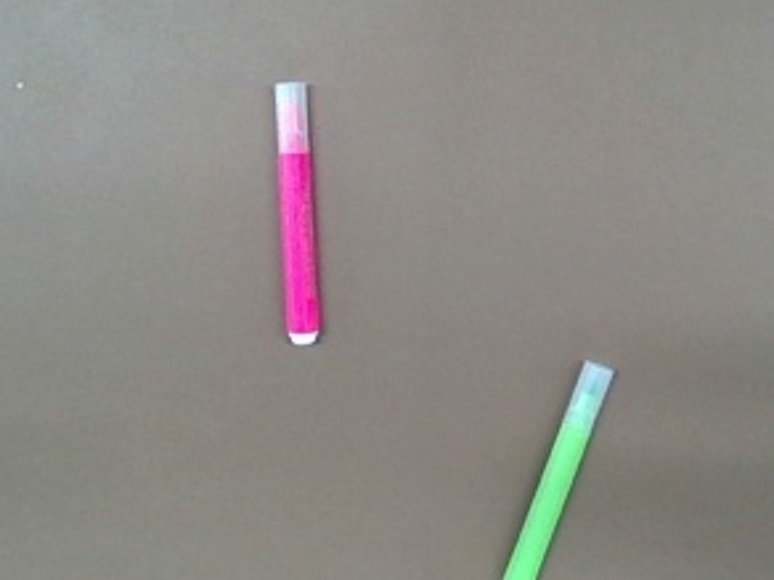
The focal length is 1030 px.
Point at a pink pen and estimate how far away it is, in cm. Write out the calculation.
Position in the image: (292, 94)
Opposite edges: (289, 82), (303, 342)
Apparent size = √((303 − 289)² + (342 − 82)²) = 260 px
Actual size ≈ 13.1 cm
Distance from the camera = focal length × actual size ÷ apparent size = 1030 × 13.1 ÷ 260 = 51.9 cm
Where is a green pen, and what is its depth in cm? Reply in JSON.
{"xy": [568, 451], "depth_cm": 52.4}
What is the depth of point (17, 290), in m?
0.53
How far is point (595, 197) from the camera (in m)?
0.52
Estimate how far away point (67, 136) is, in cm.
52.4
